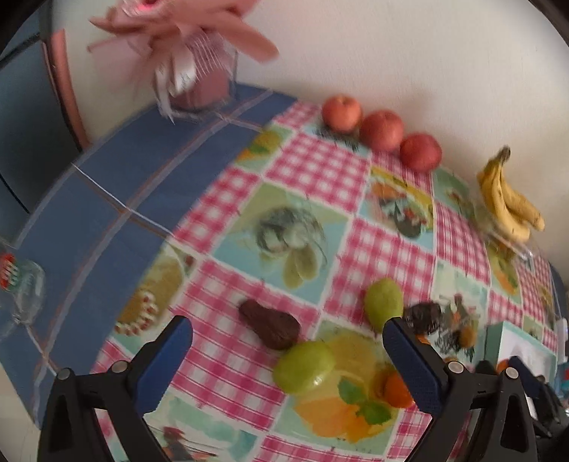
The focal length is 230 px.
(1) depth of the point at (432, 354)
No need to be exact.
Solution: About 7 centimeters.
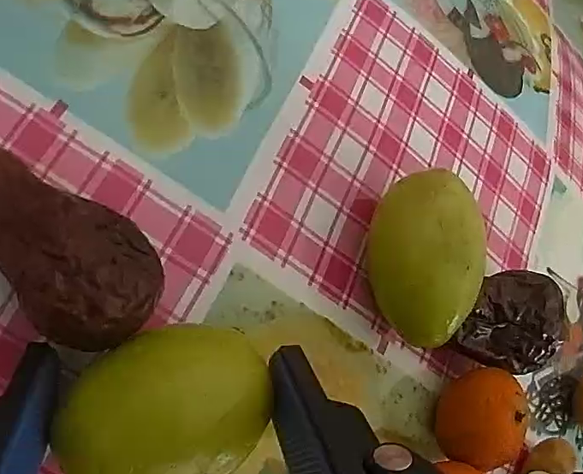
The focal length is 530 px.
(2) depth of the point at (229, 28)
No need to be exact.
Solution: About 17 centimeters.
